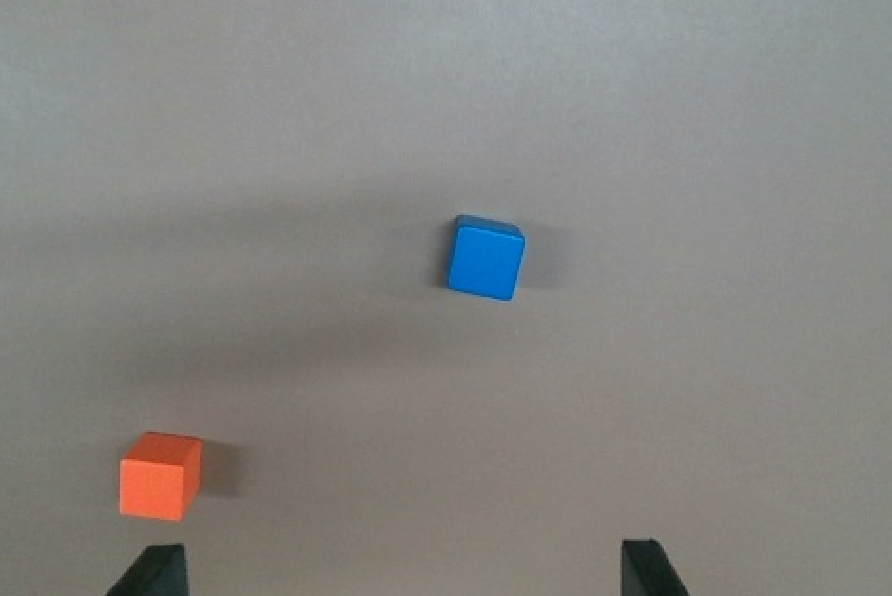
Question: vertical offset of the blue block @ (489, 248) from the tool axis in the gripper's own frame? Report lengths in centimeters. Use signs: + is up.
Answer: 4.2

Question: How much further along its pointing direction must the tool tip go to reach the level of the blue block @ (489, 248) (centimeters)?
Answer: 38.2

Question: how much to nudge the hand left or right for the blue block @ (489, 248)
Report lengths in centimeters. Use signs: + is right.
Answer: 4.1

